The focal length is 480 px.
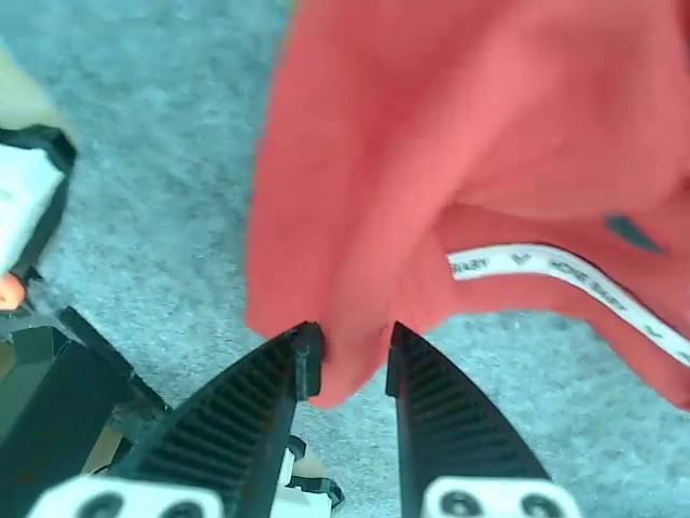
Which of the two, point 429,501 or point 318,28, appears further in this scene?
point 318,28

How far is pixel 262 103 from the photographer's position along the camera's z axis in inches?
4.98

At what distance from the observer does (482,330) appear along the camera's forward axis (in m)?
0.18

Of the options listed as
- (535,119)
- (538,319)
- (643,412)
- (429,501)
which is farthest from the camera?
(643,412)

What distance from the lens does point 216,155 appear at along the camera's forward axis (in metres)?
0.14

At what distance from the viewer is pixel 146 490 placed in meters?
0.07

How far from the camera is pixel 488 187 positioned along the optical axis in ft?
0.40

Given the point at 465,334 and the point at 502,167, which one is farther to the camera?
the point at 465,334

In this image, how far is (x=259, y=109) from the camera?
0.13m

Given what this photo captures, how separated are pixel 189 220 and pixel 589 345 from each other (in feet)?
0.48

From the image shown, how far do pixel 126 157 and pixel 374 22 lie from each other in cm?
8.0

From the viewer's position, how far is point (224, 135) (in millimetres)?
134

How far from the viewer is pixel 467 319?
6.91 inches

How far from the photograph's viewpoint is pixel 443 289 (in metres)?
0.15

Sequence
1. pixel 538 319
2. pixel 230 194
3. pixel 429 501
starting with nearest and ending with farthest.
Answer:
pixel 429 501 → pixel 230 194 → pixel 538 319

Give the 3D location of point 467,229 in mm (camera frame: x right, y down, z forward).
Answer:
(34, -9, 146)

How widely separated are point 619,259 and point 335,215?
0.08 meters

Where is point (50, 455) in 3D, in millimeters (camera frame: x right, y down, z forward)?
(-115, 74, 183)

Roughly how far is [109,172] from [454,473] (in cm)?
12.5

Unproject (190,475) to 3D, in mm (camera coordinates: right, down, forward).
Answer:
(-28, 36, 82)

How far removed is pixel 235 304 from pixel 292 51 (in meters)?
0.10

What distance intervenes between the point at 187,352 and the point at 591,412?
0.565 feet

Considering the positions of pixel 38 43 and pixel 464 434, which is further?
pixel 38 43
